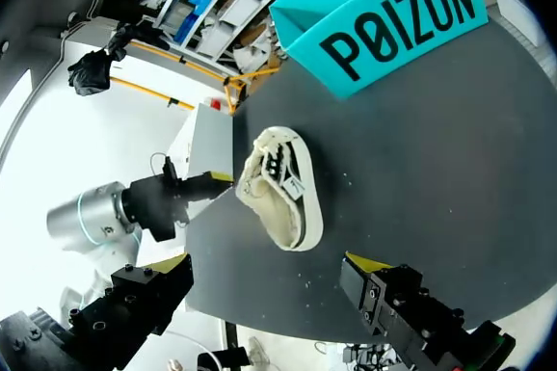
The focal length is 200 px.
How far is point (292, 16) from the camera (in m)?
0.391
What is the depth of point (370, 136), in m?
0.285
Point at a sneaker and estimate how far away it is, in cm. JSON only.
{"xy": [277, 188], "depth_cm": 29.9}
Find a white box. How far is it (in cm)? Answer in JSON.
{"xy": [219, 35], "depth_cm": 163.6}
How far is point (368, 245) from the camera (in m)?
0.252
